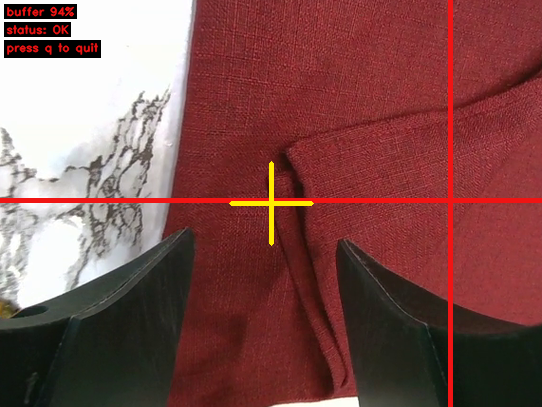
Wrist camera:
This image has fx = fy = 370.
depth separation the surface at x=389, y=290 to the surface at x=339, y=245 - 51 mm
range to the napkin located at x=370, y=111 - 170 mm
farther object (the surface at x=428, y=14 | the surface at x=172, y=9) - the surface at x=428, y=14
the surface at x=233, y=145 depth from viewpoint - 153 mm
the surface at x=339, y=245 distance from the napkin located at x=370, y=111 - 68 mm
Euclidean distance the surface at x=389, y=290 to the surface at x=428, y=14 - 135 mm
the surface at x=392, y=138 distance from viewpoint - 169 mm
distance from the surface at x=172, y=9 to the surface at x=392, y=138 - 106 mm
